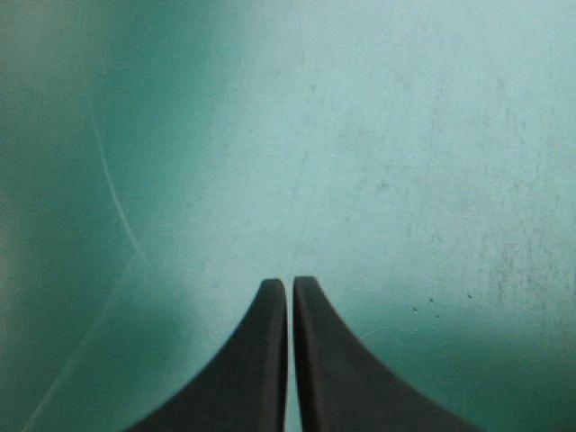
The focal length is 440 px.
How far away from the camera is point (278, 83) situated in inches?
10.75

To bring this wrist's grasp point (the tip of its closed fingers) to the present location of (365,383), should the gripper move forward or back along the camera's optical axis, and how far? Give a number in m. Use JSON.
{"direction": "back", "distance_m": 0.050}

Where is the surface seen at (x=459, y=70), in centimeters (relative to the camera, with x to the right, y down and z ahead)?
(12.8, -9.0, 32.7)

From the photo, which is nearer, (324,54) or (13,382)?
(13,382)

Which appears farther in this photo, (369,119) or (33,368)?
(369,119)

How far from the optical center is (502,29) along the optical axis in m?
0.35

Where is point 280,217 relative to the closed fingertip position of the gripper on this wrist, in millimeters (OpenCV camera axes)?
(-4, -18, 127)

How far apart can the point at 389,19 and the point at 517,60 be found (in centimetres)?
11.3

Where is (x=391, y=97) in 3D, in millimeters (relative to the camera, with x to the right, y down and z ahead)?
(72, -65, 301)

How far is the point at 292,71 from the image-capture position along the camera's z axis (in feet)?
0.91

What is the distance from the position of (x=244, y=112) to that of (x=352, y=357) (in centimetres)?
20.3

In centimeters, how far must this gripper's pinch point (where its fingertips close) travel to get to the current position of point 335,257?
14.2

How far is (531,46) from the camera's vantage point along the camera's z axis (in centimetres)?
35.6

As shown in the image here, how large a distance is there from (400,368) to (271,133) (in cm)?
15.4

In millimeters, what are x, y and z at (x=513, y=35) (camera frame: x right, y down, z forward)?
(180, -125, 354)

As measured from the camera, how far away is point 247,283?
0.24m

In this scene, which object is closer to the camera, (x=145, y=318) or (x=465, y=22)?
(x=145, y=318)

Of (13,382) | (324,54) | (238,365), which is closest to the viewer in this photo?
(238,365)

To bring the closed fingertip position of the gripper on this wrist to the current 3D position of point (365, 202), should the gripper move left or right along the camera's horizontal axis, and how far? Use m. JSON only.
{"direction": "right", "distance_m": 0.049}

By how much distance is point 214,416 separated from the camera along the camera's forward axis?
6.2 cm

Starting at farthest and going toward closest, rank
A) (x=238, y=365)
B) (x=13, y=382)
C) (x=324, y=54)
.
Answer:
(x=324, y=54), (x=13, y=382), (x=238, y=365)

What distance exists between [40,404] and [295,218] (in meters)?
0.15

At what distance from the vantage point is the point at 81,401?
0.664 ft

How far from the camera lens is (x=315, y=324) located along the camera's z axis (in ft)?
0.30

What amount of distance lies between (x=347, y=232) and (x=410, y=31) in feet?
0.52

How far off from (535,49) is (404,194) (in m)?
0.18

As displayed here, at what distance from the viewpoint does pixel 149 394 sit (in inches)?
8.55
